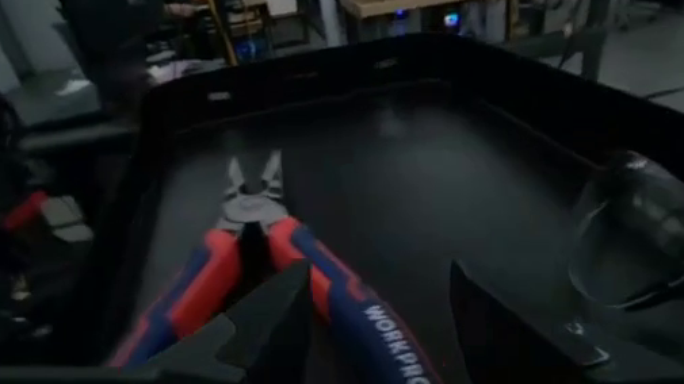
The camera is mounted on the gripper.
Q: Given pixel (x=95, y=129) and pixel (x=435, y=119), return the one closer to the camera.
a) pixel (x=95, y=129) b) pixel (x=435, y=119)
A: b
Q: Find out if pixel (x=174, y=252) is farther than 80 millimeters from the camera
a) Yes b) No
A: a
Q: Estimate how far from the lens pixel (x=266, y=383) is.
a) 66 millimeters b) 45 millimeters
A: a
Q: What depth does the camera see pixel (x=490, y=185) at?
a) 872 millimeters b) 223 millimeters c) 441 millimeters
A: b
